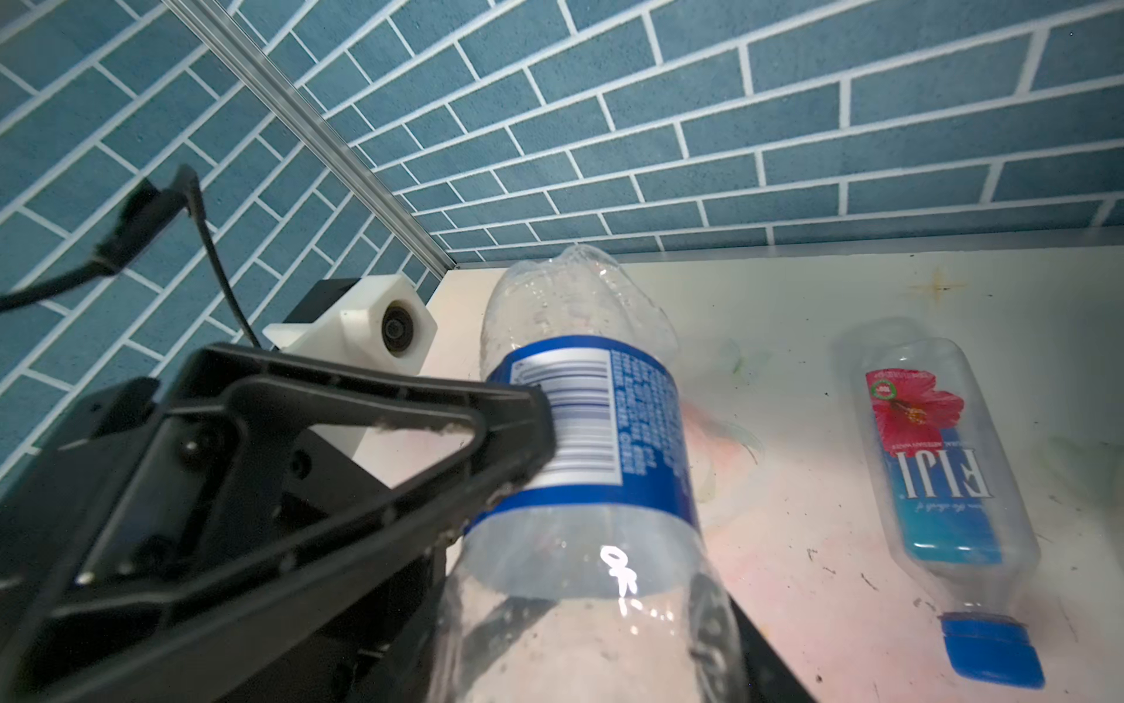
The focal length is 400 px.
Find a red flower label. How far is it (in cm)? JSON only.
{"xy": [915, 411], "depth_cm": 22.5}
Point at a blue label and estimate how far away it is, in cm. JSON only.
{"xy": [618, 460], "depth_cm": 7.9}
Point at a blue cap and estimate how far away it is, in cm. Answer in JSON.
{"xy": [993, 655], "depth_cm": 17.6}
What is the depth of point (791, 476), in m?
0.29
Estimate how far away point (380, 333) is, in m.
0.13
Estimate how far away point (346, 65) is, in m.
0.46
